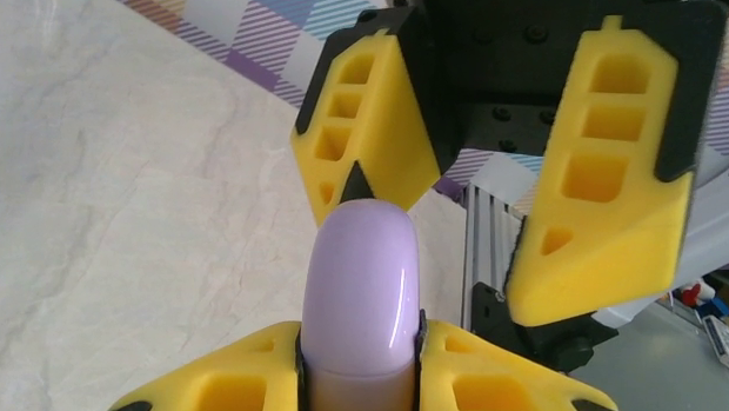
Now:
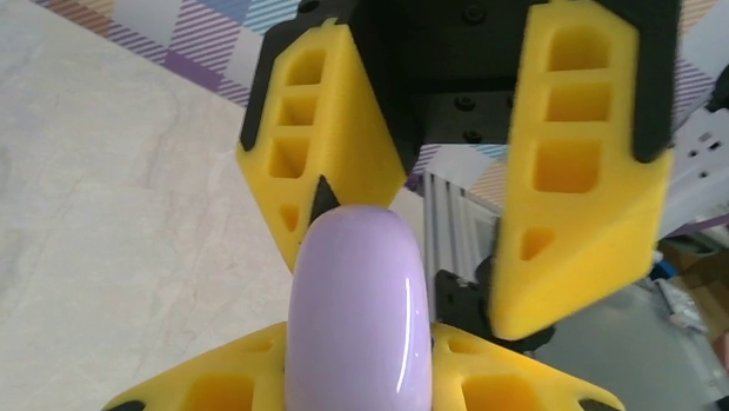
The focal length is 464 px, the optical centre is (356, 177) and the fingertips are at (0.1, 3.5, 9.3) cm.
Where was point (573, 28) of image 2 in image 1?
[618, 55]
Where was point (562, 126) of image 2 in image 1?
[595, 142]
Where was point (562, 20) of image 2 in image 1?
[610, 47]
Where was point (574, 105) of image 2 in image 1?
[609, 124]
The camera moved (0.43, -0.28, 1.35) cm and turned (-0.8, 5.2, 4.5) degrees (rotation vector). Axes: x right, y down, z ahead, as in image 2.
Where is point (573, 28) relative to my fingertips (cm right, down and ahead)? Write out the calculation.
In image 1: (618, 55)
Lens distortion: too large to triangulate
Depth: about 8.8 cm
Right of the camera = (x - centre x) * depth / focal length = (573 - 356) * 8.8 / 464 = 4.1 cm
Down from the camera = (y - centre y) * depth / focal length = (28 - 177) * 8.8 / 464 = -2.8 cm
Offset = (right, down, depth) - fingertips = (4.1, -2.8, 8.8) - (0.1, 3.5, 9.3) = (4.0, -6.3, -0.5) cm
Would closing now pinch that exact spot? no
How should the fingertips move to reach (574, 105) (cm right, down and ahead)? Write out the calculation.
In image 1: (609, 124)
Lens distortion: too large to triangulate
Depth: about 8.6 cm
Right of the camera = (x - centre x) * depth / focal length = (574 - 356) * 8.6 / 464 = 4.0 cm
Down from the camera = (y - centre y) * depth / focal length = (105 - 177) * 8.6 / 464 = -1.3 cm
Offset = (right, down, depth) - fingertips = (4.0, -1.3, 8.6) - (0.1, 3.5, 9.3) = (3.9, -4.8, -0.7) cm
Would closing now pinch that exact spot? no
